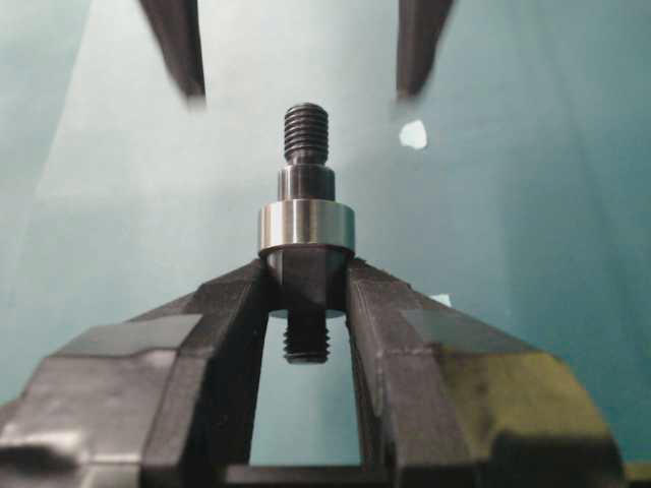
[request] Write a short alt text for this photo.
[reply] Dark gripper jaws hold a threaded metal part above a blue-green surface.
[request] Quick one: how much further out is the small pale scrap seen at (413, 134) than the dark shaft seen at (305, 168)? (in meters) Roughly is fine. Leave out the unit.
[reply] 0.13
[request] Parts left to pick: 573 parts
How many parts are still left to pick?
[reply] There are 573 parts left to pick.
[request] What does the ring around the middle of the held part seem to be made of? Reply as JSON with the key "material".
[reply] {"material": "metal"}
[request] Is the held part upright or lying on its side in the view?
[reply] Upright in the view
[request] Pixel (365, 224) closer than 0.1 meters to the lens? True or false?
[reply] false
